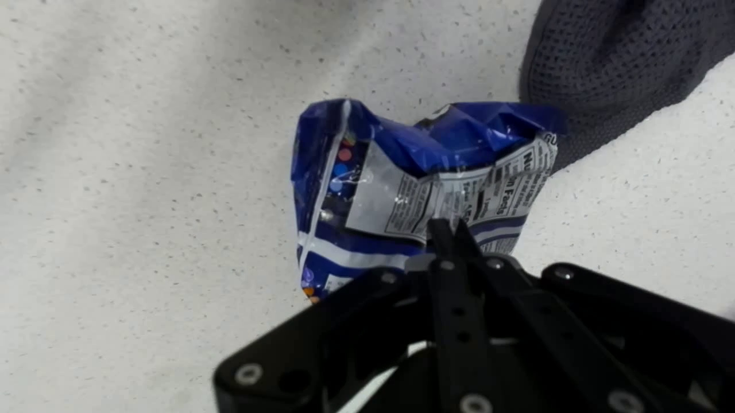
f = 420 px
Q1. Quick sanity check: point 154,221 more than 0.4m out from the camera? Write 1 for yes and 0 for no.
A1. 0

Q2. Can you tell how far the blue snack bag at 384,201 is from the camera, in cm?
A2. 17cm.

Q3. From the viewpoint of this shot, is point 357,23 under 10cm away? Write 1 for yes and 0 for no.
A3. 0

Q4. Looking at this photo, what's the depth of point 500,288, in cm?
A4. 11cm.

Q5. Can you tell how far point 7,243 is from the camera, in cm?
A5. 26cm.

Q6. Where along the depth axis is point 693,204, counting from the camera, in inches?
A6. 12in.

